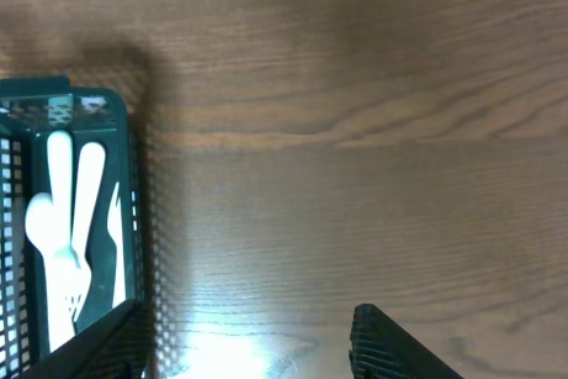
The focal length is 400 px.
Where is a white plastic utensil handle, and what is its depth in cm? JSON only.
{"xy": [94, 154], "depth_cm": 35.8}
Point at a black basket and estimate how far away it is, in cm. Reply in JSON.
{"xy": [9, 117], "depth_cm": 31.8}
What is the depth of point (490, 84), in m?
0.370
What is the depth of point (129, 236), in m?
0.300
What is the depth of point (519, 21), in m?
0.371
